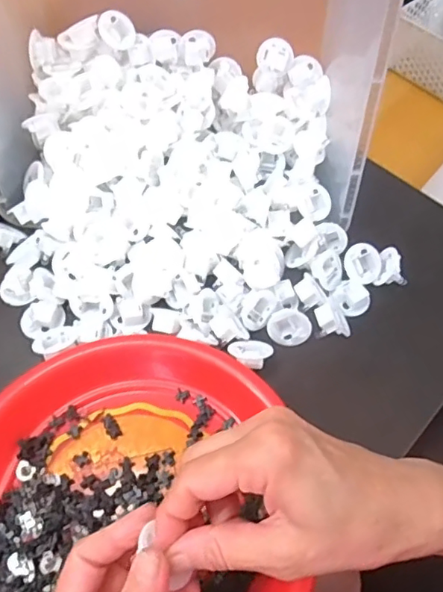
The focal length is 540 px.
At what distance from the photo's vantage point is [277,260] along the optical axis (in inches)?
17.07

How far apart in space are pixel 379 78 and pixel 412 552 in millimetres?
288

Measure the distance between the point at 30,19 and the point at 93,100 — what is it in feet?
0.279

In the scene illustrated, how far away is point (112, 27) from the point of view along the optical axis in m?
0.470

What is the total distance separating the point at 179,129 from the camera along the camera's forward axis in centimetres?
49.0

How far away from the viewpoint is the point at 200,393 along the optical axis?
0.397m

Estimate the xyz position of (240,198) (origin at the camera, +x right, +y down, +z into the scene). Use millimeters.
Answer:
(17, -83, 458)

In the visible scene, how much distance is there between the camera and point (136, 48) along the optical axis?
482 millimetres

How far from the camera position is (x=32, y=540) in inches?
13.62

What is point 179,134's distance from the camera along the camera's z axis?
48.5 centimetres

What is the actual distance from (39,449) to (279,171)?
0.303 meters

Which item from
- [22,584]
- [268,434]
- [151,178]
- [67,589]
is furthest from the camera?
[151,178]

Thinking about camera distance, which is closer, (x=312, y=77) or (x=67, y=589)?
(x=67, y=589)

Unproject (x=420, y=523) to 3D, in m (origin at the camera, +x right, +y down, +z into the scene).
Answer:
(0.092, 0.104, 0.249)

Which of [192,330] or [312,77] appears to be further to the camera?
[312,77]

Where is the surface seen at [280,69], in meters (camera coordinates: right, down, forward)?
(0.054, -0.208, 0.489)

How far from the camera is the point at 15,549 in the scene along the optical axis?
34.8 centimetres

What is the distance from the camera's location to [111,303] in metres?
0.429

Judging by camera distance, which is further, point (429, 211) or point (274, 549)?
point (429, 211)

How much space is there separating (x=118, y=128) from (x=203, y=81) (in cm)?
9.0

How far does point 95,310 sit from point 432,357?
0.276m

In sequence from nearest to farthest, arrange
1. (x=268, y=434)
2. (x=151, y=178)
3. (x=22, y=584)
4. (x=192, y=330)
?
1. (x=268, y=434)
2. (x=22, y=584)
3. (x=192, y=330)
4. (x=151, y=178)

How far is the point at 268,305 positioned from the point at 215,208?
0.094 meters
